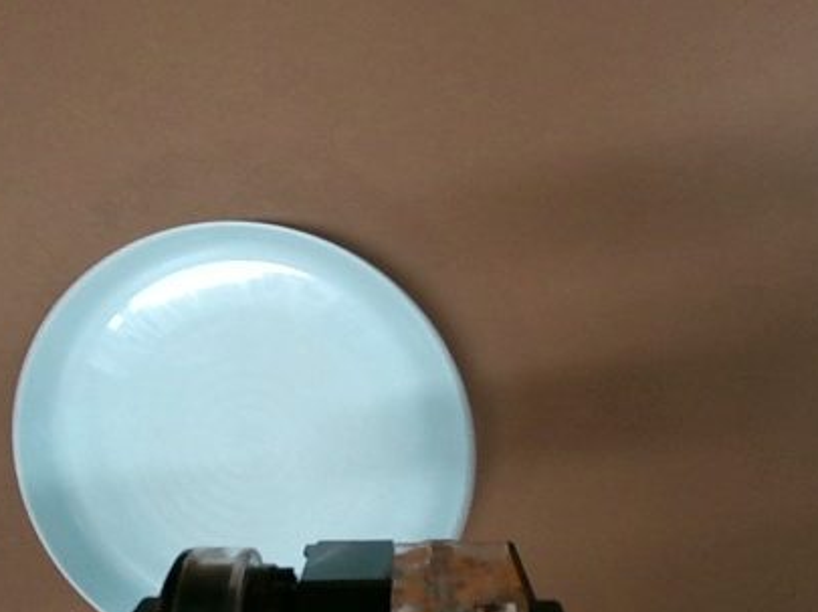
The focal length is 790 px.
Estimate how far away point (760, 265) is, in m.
0.308
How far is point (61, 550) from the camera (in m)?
0.322
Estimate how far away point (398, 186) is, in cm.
30.8
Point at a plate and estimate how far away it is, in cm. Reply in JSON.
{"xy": [233, 384], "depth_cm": 32.0}
